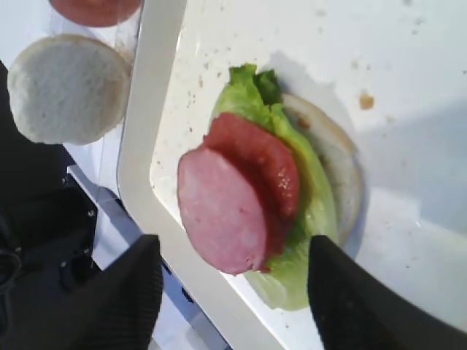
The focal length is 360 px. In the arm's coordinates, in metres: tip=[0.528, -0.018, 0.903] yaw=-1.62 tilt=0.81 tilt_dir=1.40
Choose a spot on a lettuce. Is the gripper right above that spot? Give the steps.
Lettuce: pixel (252, 95)
Where the gripper would land: (325, 214)
Error right in the image ≈ -0.038 m
Error up in the image ≈ 0.050 m
Image right, in the arm's axes = (cos(yaw), sin(yaw)) = (cos(-1.62), sin(-1.62)) = (-0.049, -0.999)
Image up, in the arm's axes = (-sin(yaw), cos(yaw)) = (0.999, -0.049)
Move = error right * image right + error up * image up = -0.038 * (-0.049, -0.999) + 0.050 * (0.999, -0.049) = (0.052, 0.036) m
Goal = tip + move = (0.528, -0.018) + (0.052, 0.036) = (0.580, 0.018) m
Length of the move = sqrt(0.052^2 + 0.036^2) = 0.063 m
Lined up (within 0.02 m)? 0.063 >= 0.02, so no
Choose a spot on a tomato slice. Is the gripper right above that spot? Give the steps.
Tomato slice: pixel (85, 12)
Where the gripper would land: (325, 214)
Error right in the image ≈ -0.170 m
Error up in the image ≈ 0.093 m
Image right, in the arm's axes = (cos(yaw), sin(yaw)) = (cos(-1.62), sin(-1.62)) = (-0.049, -0.999)
Image up, in the arm's axes = (-sin(yaw), cos(yaw)) = (0.999, -0.049)
Move = error right * image right + error up * image up = -0.170 * (-0.049, -0.999) + 0.093 * (0.999, -0.049) = (0.101, 0.165) m
Goal = tip + move = (0.528, -0.018) + (0.101, 0.165) = (0.629, 0.147) m
Length of the move = sqrt(0.101^2 + 0.165^2) = 0.193 m
Lined up (within 0.02 m)? 0.193 >= 0.02, so no
